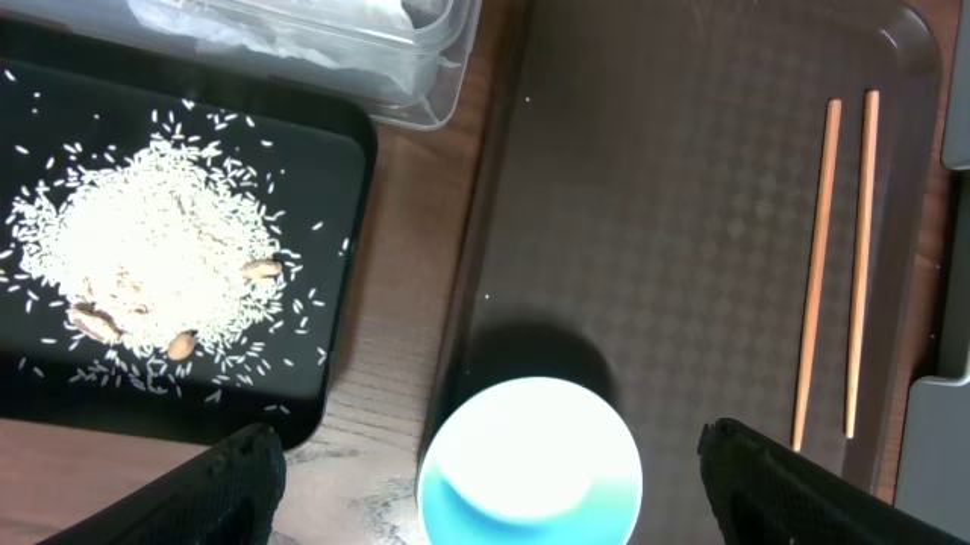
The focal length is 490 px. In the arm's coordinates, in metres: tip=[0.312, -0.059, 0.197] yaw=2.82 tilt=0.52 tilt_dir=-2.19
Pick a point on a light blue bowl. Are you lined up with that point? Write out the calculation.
Light blue bowl: at (531, 479)
Where the gripper would land: (430, 342)
Offset right in the image ~ 0.061 m
Offset up in the image ~ -0.082 m
Image right, in the arm's axes = (cos(yaw), sin(yaw)) = (cos(2.82), sin(2.82)) = (-0.949, 0.316)
Image up, in the arm's axes = (-sin(yaw), cos(yaw)) = (-0.316, -0.949)
Move = offset right * image right + offset up * image up = 0.061 * (-0.949, 0.316) + (-0.082) * (-0.316, -0.949) = (-0.032, 0.097) m
New position = tip + move = (0.312, -0.059) + (-0.032, 0.097) = (0.280, 0.038) m
Distance to move = sqrt((-0.032)**2 + 0.097**2) = 0.102 m
Lined up (within 0.02 m)? 0.102 >= 0.02, so no
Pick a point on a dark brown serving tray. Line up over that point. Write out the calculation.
Dark brown serving tray: at (638, 241)
Where the gripper would land: (430, 342)
Offset right in the image ~ 0.133 m
Offset up in the image ~ 0.064 m
Image right, in the arm's axes = (cos(yaw), sin(yaw)) = (cos(2.82), sin(2.82)) = (-0.949, 0.316)
Image up, in the arm's axes = (-sin(yaw), cos(yaw)) = (-0.316, -0.949)
Move = offset right * image right + offset up * image up = 0.133 * (-0.949, 0.316) + 0.064 * (-0.316, -0.949) = (-0.146, -0.019) m
New position = tip + move = (0.312, -0.059) + (-0.146, -0.019) = (0.166, -0.078) m
Distance to move = sqrt((-0.146)**2 + (-0.019)**2) = 0.147 m
Already lined up (within 0.02 m)? 0.147 >= 0.02, so no
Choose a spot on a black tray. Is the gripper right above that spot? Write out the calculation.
Black tray: at (102, 82)
Where the gripper would land: (430, 342)
Offset right in the image ~ -0.184 m
Offset up in the image ~ 0.146 m
Image right, in the arm's axes = (cos(yaw), sin(yaw)) = (cos(2.82), sin(2.82)) = (-0.949, 0.316)
Image up, in the arm's axes = (-sin(yaw), cos(yaw)) = (-0.316, -0.949)
Move = offset right * image right + offset up * image up = -0.184 * (-0.949, 0.316) + 0.146 * (-0.316, -0.949) = (0.128, -0.197) m
New position = tip + move = (0.312, -0.059) + (0.128, -0.197) = (0.440, -0.256) m
Distance to move = sqrt(0.128**2 + (-0.197)**2) = 0.235 m
Lined up (within 0.02 m)? 0.235 >= 0.02, so no
